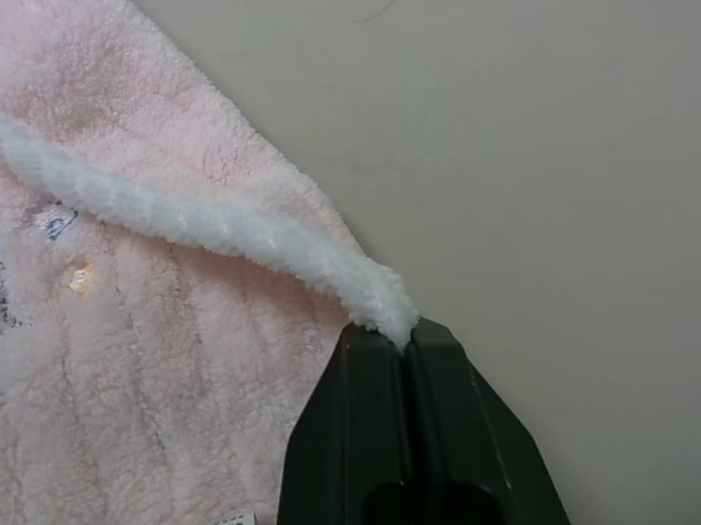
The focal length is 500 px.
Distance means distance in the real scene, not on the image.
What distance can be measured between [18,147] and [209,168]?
3.9 cm

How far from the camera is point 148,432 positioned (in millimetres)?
88

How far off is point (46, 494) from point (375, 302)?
2.57 inches

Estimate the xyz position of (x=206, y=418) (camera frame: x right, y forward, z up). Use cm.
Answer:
(-2.6, 9.0, -2.9)

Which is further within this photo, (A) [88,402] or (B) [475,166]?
(B) [475,166]

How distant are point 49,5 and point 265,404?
0.115 meters

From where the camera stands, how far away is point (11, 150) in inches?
4.00

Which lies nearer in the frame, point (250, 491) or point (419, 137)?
point (250, 491)

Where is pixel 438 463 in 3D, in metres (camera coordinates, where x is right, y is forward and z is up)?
(0.011, 0.060, -0.025)

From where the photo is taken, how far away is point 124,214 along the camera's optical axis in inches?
3.79

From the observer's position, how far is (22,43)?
0.119 metres

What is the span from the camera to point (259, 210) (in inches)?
3.81

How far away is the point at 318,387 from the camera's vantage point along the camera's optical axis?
0.234 ft

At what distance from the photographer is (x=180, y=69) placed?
12.6 centimetres

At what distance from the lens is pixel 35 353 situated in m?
0.092

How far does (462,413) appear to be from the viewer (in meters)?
0.066

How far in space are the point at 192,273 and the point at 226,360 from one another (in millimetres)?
19

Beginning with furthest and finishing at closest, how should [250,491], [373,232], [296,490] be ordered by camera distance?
[373,232]
[250,491]
[296,490]

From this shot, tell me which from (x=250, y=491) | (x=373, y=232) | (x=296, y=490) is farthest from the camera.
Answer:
(x=373, y=232)

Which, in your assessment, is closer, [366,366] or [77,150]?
[366,366]

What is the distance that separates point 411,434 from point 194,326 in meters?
0.048

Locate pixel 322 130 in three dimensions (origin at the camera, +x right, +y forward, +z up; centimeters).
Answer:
(-0.7, 12.9, 3.4)
